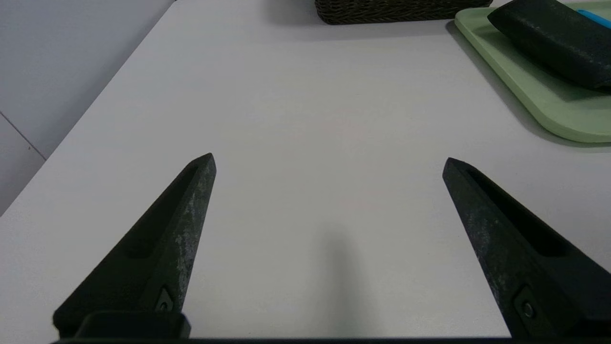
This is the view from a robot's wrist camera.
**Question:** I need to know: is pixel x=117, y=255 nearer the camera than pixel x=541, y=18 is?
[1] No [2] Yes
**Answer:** [2] Yes

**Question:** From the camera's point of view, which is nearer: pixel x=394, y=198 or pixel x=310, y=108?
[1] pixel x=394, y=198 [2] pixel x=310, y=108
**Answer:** [1] pixel x=394, y=198

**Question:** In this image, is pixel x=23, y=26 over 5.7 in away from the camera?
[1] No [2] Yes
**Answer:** [2] Yes

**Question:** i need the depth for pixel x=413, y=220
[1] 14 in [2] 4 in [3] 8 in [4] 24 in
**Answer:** [3] 8 in

